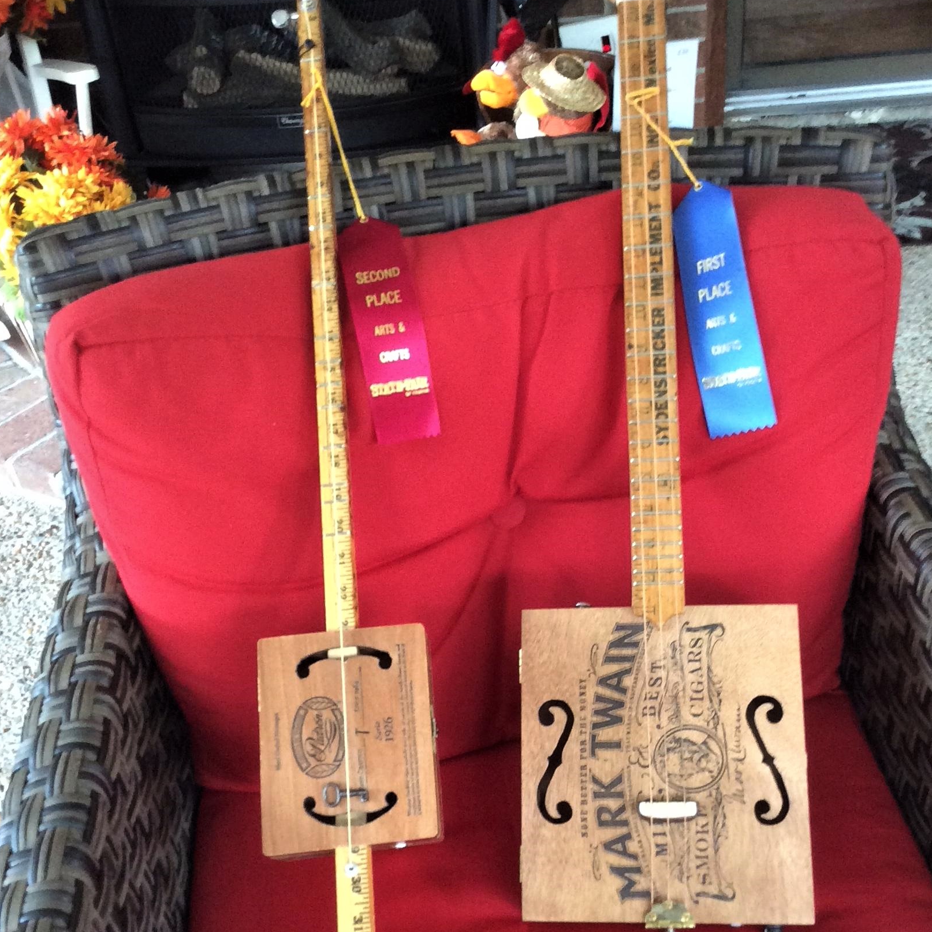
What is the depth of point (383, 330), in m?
0.922
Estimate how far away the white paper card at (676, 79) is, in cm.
163.2
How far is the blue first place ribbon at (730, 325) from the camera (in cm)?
95.4
